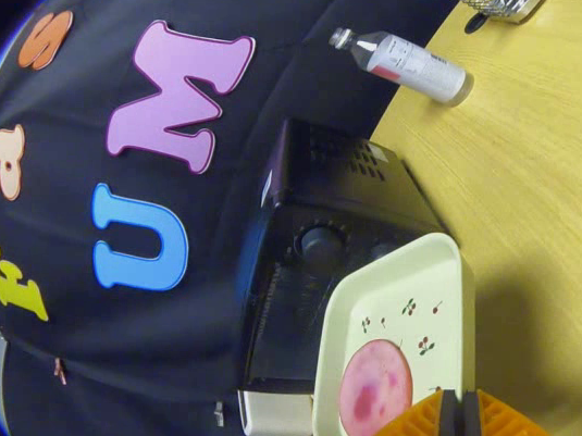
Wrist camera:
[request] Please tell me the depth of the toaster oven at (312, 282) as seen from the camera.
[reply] approx. 326 millimetres
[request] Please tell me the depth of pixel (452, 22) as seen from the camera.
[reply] approx. 549 millimetres
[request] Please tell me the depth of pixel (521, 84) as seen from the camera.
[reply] approx. 301 millimetres
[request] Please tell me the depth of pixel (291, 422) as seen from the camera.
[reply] approx. 615 millimetres
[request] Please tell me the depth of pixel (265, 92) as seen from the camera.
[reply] approx. 761 millimetres
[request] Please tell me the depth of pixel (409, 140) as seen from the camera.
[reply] approx. 539 millimetres
